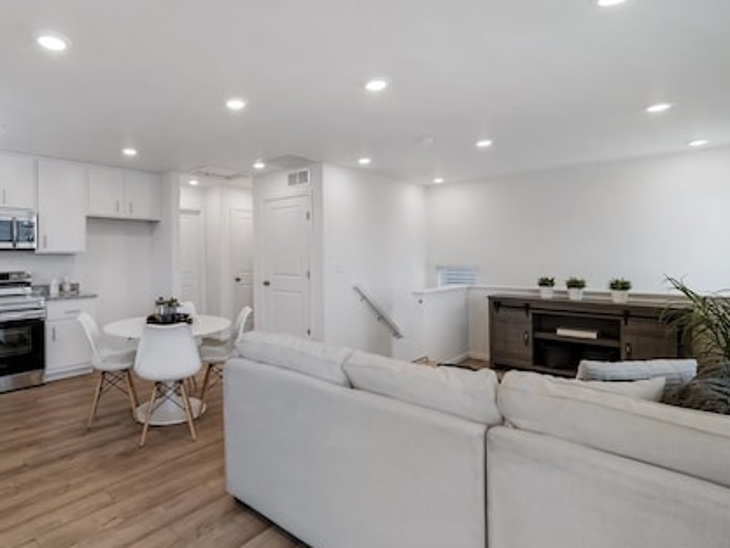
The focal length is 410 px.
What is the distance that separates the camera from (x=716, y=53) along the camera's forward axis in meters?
2.56

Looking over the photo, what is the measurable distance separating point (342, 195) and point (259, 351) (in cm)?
321

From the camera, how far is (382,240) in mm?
5734

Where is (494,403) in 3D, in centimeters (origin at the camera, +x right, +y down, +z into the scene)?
(41, 43, 154)

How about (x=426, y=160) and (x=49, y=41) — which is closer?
(x=49, y=41)

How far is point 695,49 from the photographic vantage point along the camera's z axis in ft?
8.16

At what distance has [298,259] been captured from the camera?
497cm

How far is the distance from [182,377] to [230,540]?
1255mm

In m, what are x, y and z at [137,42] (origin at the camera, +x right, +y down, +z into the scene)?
(-1.15, -1.16, 1.84)

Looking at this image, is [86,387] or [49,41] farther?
[86,387]

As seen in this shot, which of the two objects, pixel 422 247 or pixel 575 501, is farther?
pixel 422 247

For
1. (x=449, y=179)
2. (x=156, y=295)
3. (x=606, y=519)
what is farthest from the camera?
(x=449, y=179)

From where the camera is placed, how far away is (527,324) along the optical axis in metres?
5.27

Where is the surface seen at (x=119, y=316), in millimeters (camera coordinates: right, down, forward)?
(-3249, 556, 4973)

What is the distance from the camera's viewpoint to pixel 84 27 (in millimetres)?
1669

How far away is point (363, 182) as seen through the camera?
5344 millimetres

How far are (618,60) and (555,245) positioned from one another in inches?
138

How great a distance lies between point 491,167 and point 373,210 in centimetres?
151

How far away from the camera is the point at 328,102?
287 cm

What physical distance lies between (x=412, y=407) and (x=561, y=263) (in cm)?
476

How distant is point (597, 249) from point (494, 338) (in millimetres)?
1614

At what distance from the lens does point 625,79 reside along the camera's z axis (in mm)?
2838

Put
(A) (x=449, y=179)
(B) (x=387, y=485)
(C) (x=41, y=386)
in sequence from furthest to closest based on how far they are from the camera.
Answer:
(A) (x=449, y=179) → (C) (x=41, y=386) → (B) (x=387, y=485)
